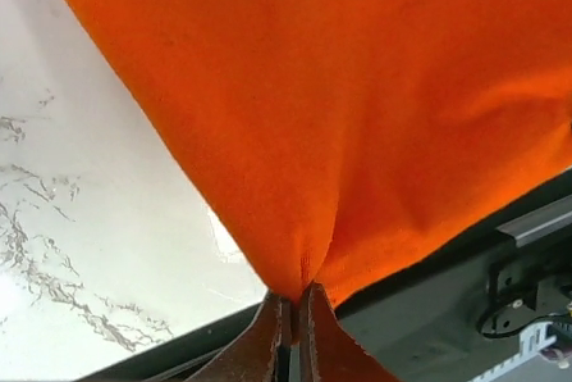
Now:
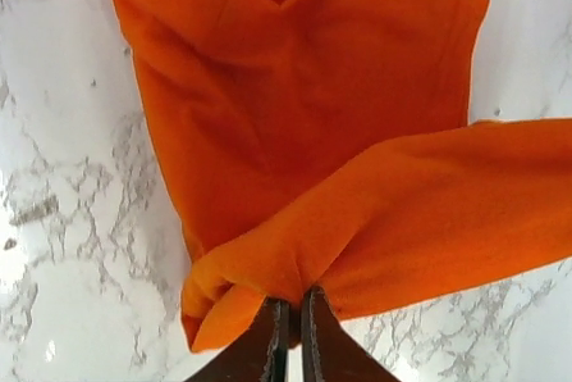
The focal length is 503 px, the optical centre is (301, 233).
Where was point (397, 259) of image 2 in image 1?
moved
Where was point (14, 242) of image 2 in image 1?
out of view
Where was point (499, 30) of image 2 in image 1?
out of view
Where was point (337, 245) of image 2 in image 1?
moved
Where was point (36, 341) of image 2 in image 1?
out of view
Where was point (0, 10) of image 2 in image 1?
out of view
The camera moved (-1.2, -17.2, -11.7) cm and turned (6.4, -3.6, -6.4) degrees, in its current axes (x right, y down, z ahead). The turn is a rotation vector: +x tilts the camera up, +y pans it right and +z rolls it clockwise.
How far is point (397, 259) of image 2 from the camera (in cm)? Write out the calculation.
Same point in image 1: it moved, so can't triangulate
Estimated depth ≈ 16.8 cm
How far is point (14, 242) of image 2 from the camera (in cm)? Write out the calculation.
Same point in image 1: out of view, so can't triangulate
Estimated depth ≈ 25.5 cm
